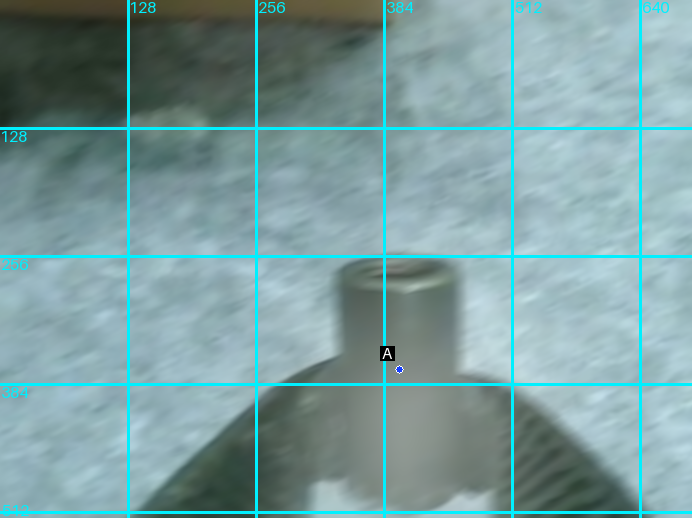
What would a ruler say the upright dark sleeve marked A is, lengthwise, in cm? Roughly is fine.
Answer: 4 cm.
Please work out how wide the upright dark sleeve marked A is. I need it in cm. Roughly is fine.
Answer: 2 cm.
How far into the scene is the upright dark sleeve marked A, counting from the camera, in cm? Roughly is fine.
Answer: 11 cm.
